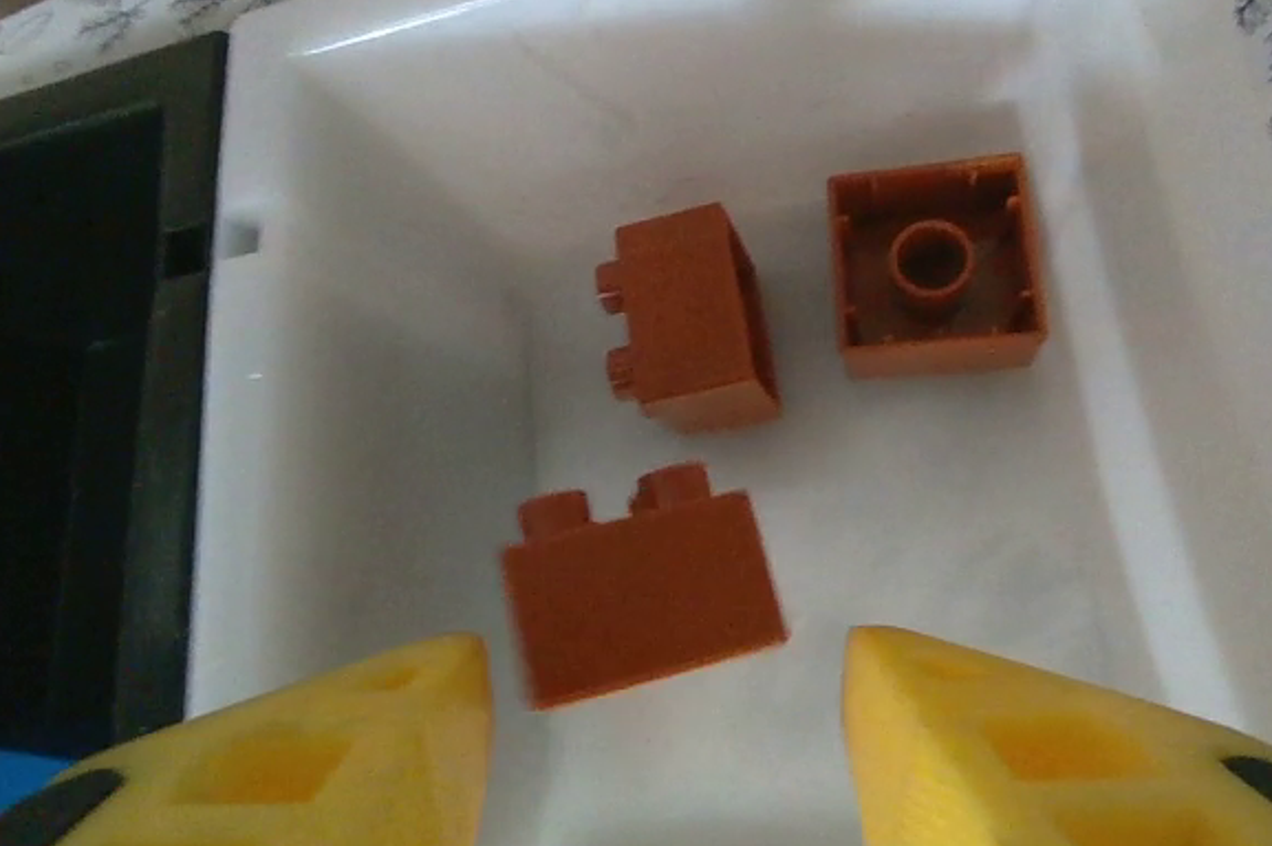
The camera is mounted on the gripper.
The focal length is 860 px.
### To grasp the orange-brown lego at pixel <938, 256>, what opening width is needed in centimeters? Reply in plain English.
3.1 centimeters or so.

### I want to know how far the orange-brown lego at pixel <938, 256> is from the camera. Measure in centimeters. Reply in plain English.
Somewhere near 14.3 centimeters.

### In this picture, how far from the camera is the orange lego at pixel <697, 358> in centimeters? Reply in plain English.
Close to 13.8 centimeters.

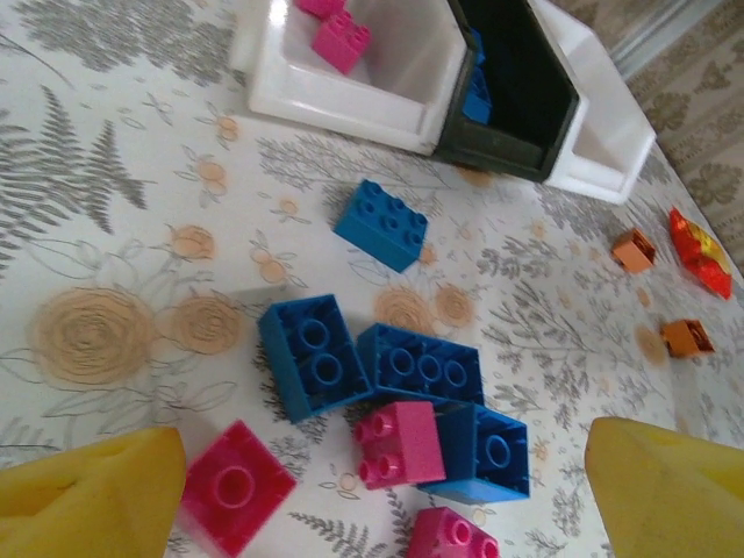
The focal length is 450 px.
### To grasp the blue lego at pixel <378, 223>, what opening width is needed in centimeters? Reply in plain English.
4.8 centimeters or so.

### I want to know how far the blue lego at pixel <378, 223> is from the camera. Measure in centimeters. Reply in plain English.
Somewhere near 24.7 centimeters.

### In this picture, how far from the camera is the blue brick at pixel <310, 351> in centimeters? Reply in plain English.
Close to 19.1 centimeters.

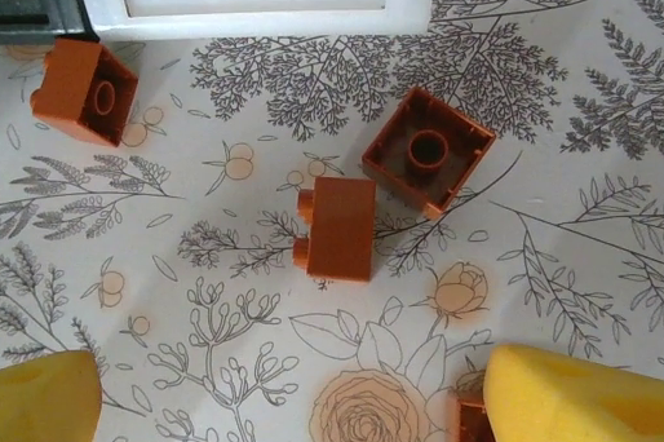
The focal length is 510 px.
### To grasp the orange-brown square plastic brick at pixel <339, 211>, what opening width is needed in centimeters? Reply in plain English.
1.9 centimeters or so.

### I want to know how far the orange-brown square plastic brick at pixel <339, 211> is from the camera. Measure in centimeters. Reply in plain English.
Somewhere near 15.6 centimeters.

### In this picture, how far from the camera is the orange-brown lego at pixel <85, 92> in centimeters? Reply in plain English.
Close to 18.0 centimeters.

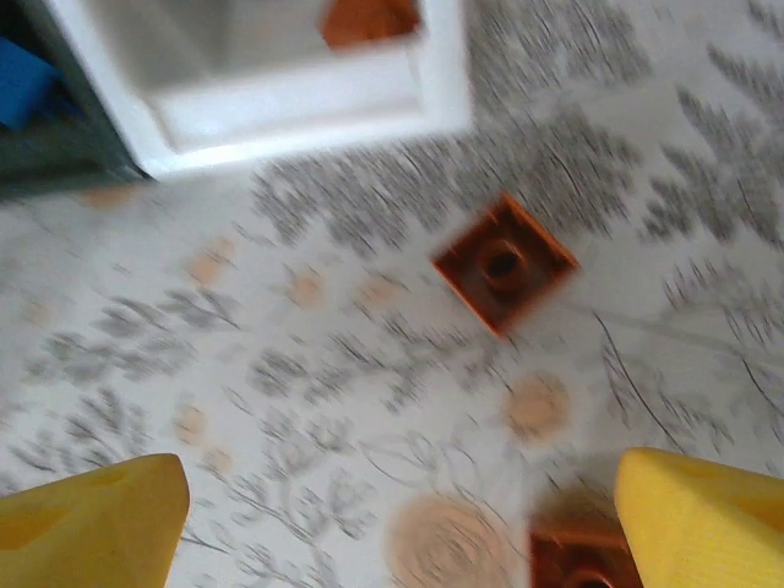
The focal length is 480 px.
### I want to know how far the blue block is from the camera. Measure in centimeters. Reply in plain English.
Somewhere near 19.7 centimeters.

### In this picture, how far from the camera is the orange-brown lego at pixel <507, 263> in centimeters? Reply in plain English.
Close to 14.3 centimeters.

